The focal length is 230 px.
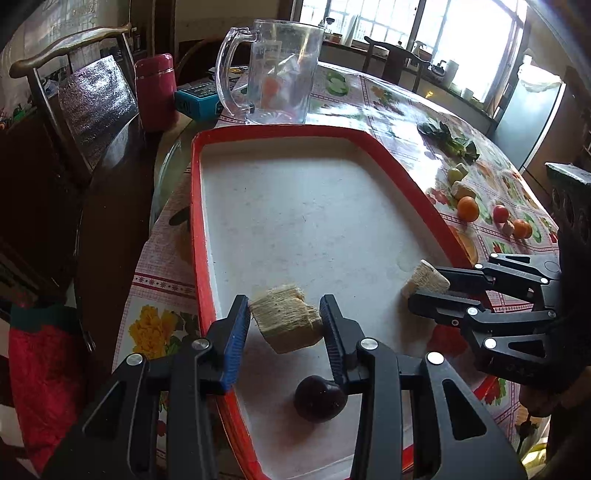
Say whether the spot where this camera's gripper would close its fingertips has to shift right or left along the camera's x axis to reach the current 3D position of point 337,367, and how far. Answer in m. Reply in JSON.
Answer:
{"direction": "right", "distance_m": 0.021}

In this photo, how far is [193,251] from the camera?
0.119 m

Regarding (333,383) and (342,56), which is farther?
(342,56)

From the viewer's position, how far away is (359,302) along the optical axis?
0.489 feet

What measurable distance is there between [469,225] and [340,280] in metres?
0.226

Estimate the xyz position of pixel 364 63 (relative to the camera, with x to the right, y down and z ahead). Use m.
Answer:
(0.528, -1.180, 1.088)

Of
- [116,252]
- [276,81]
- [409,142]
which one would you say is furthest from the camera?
[409,142]

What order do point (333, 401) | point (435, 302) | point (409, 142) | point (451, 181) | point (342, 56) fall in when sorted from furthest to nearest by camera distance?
point (342, 56), point (409, 142), point (451, 181), point (435, 302), point (333, 401)

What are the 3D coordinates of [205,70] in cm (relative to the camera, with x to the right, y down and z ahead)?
(-58.0, -126.4, 124.8)

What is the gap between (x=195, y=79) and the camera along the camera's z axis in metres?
1.292

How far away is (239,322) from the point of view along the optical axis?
0.322ft

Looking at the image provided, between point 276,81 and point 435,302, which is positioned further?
point 276,81

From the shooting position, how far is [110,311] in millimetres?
142

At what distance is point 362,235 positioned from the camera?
0.608 feet

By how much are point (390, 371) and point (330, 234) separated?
0.424 feet

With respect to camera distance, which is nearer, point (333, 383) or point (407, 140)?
point (333, 383)

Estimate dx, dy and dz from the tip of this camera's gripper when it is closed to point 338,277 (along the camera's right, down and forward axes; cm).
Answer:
(3.9, -1.0, 2.8)

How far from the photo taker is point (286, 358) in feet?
0.398

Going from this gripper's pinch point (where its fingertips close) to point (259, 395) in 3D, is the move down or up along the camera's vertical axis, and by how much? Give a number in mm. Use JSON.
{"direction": "down", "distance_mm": 51}

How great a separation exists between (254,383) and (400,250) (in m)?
0.157

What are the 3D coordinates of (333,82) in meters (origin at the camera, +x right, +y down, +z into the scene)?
(0.098, -0.317, 0.362)

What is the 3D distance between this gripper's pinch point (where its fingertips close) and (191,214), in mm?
78

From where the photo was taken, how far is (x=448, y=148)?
1.115 feet

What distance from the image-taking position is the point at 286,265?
0.159 meters

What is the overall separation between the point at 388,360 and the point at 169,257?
0.150m

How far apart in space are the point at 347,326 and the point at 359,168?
0.669 feet

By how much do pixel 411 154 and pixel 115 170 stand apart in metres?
0.449
